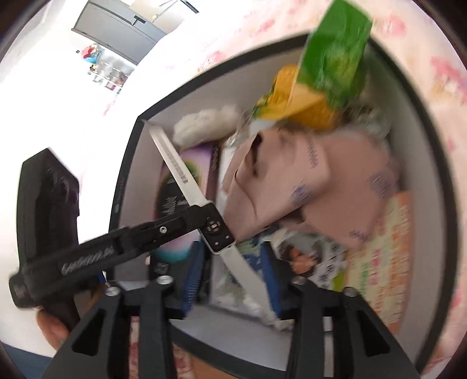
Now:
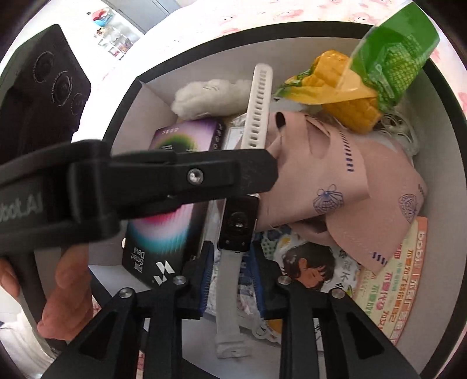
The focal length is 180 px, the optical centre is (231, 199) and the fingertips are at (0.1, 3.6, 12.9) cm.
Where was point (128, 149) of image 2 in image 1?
[142, 180]
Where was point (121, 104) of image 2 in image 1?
[129, 142]
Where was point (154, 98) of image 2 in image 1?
[156, 132]
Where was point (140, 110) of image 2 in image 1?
[147, 145]
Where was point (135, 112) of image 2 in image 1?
[142, 147]
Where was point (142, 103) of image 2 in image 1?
[147, 138]
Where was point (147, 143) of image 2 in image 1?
[157, 173]
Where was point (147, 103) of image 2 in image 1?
[152, 138]
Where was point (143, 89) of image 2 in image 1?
[146, 126]
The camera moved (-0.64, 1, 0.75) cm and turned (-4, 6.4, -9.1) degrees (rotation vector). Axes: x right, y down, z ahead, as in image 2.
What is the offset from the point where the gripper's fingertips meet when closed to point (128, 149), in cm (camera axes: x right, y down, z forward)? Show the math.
Same point in image 1: (142, 180)
Lens distortion: too large to triangulate
Depth ≈ 22.1 cm
Right of the camera ≈ -14.7 cm
Down from the camera ≈ -7.1 cm
Offset = (right, down, depth) - fingertips = (-14.7, -7.1, 22.1) - (0.1, 3.6, 12.9) = (-14.8, -10.7, 9.2) cm
Between the fingers? no
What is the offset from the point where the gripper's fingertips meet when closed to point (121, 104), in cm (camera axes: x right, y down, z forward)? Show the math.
Same point in image 1: (129, 142)
Lens distortion: too large to triangulate
Depth ≈ 19.1 cm
Right of the camera ≈ -15.4 cm
Down from the camera ≈ -13.3 cm
Offset = (right, down, depth) - fingertips = (-15.4, -13.3, 19.1) - (0.1, 3.6, 12.9) = (-15.5, -16.9, 6.2) cm
Between the fingers? no
